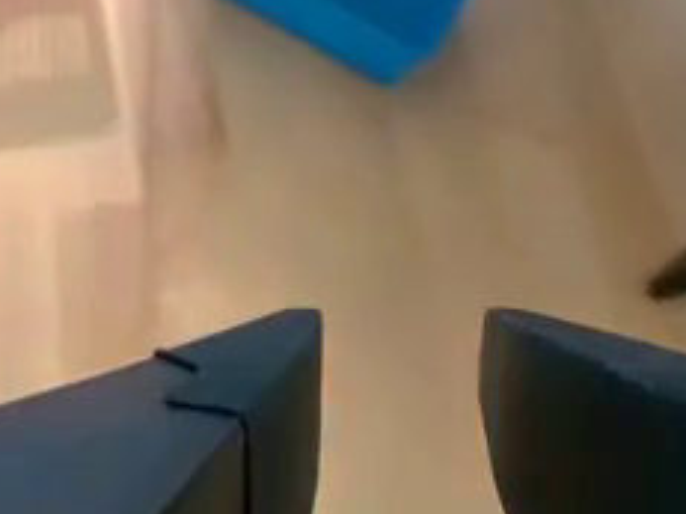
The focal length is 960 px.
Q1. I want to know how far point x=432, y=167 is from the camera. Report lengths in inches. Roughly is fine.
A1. That's 21in.

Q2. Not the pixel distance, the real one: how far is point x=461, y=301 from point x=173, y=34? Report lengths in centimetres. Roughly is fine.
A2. About 22cm, straight-line.

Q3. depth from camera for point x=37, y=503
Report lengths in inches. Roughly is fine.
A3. Maybe 2in.

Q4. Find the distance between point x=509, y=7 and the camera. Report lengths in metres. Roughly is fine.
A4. About 0.59m.

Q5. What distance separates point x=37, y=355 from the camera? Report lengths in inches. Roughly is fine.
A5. 19in from the camera.

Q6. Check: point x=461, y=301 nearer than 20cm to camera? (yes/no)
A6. no

